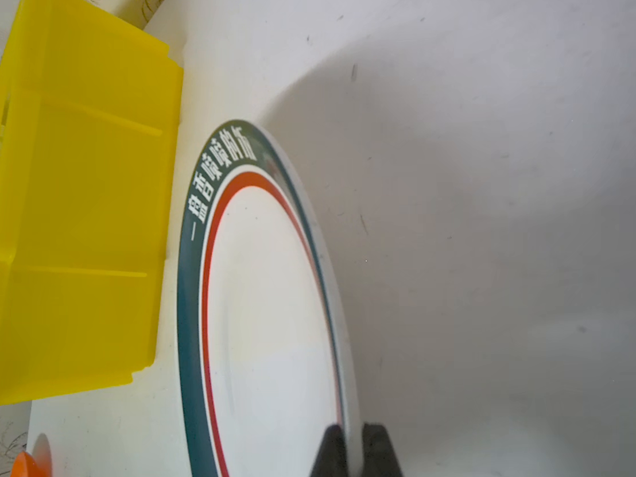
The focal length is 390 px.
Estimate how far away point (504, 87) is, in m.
0.118
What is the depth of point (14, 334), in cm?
20.9
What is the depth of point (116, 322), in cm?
24.9
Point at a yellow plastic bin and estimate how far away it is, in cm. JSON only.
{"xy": [73, 252], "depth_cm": 23.1}
